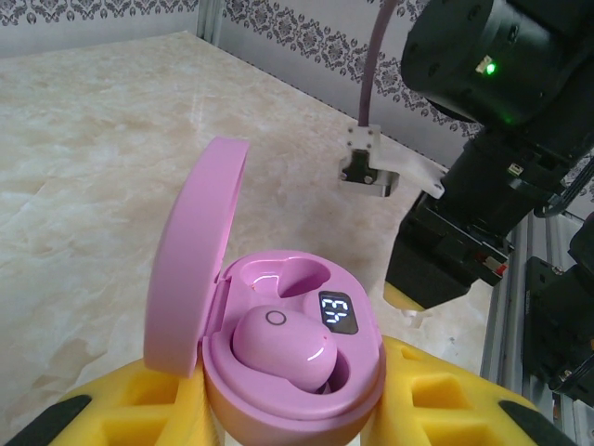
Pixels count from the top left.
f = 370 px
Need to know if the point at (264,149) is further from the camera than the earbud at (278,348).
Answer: yes
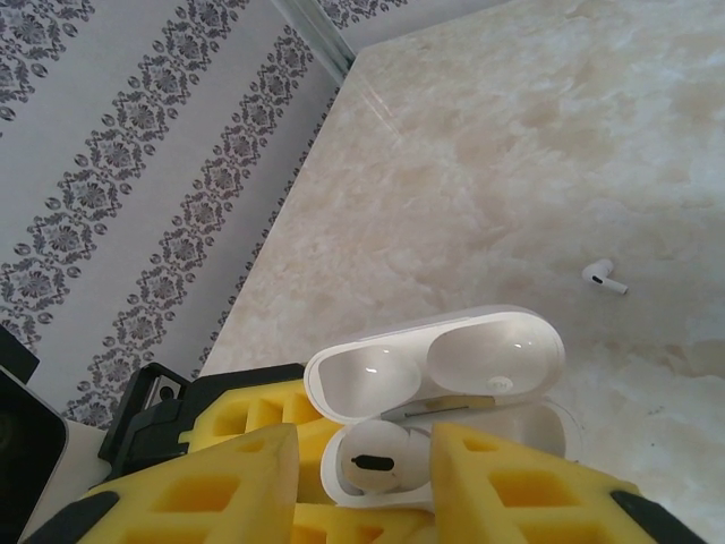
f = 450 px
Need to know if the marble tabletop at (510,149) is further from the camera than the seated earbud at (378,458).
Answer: yes
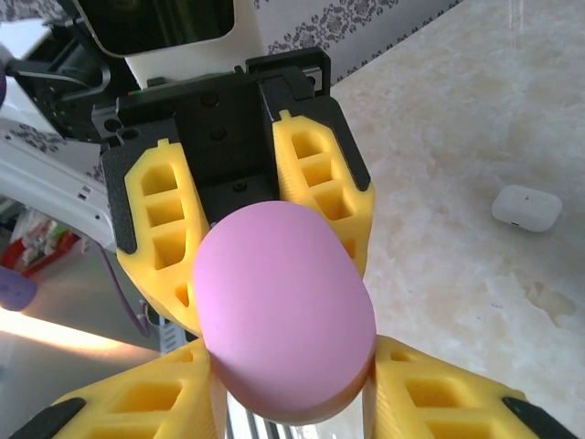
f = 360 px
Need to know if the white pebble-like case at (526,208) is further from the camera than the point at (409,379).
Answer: yes
